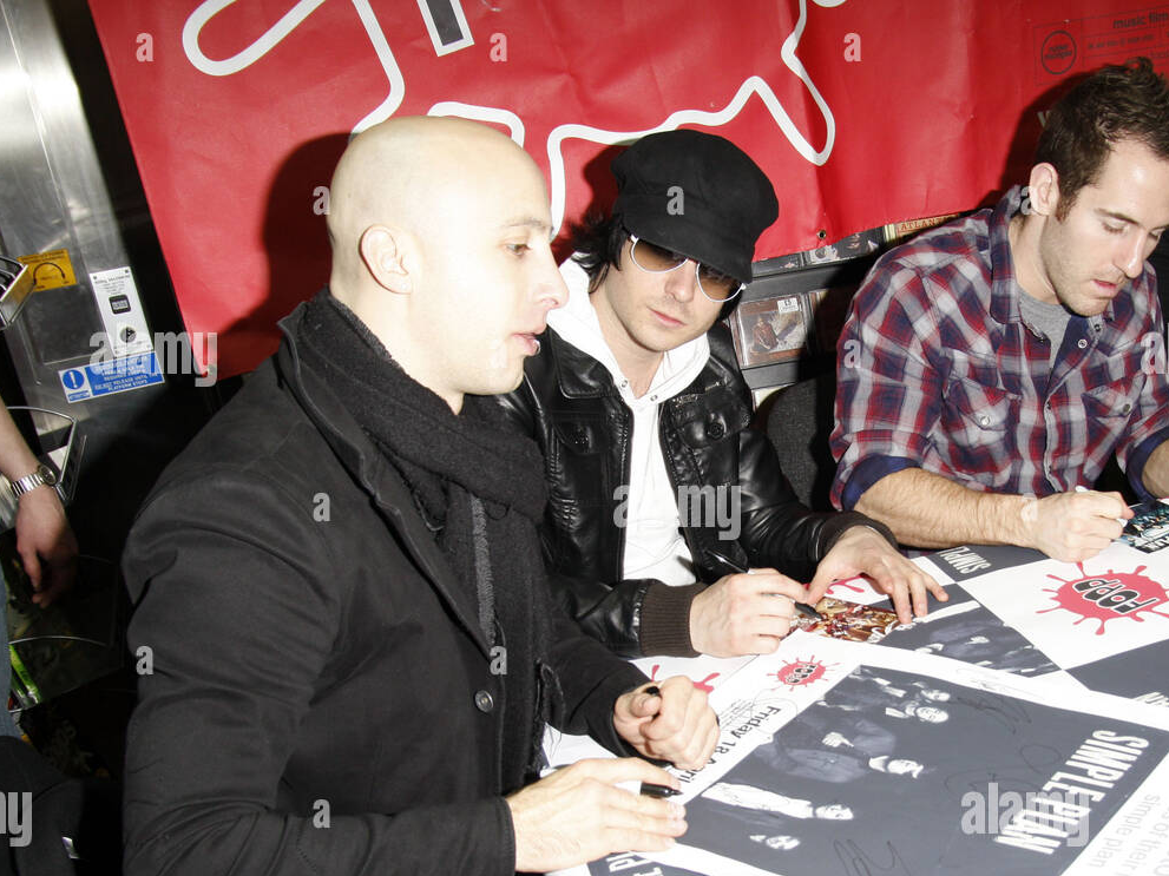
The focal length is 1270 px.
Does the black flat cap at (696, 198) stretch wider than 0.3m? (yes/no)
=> No.
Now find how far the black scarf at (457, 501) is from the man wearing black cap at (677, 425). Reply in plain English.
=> Roughly 0.63m in a straight line.
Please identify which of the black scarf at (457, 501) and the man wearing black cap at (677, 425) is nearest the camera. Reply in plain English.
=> The black scarf.
